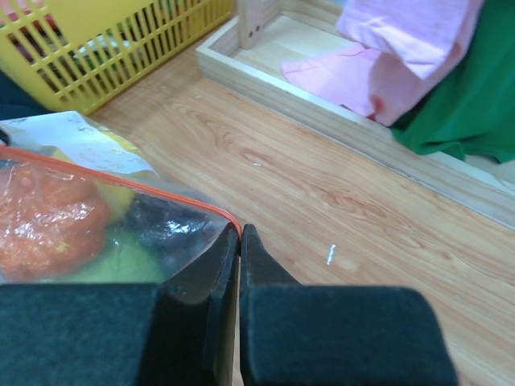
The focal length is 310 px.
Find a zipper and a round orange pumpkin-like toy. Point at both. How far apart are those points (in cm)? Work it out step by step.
Zipper: pixel (13, 153), depth: about 18.0 cm
Round orange pumpkin-like toy: pixel (54, 212), depth: about 18.8 cm
Offset in the image plane: about 4.0 cm
Depth offset = 18.8 - 18.0 = 0.8 cm
Straight-line distance = sqrt(offset in the image plane^2 + depth offset^2) = sqrt(4.0^2 + 0.8^2) = 4.1 cm
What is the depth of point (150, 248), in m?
0.206
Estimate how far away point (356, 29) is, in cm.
25.5
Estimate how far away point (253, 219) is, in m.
0.392
